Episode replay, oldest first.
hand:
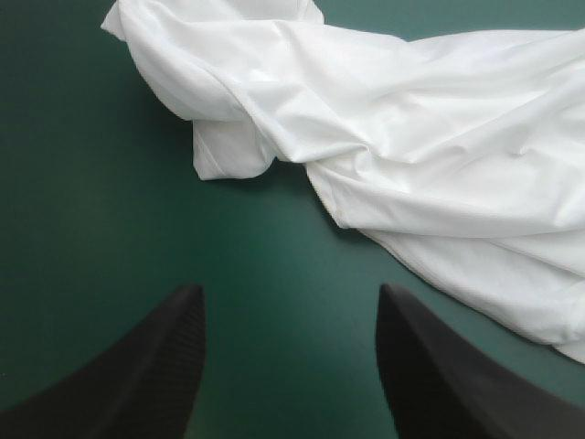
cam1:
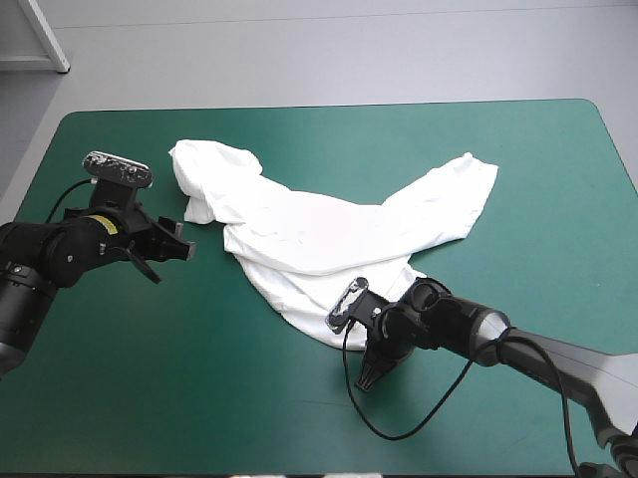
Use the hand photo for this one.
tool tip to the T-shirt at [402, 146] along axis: 230 millimeters
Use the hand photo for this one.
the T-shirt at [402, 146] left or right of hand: right
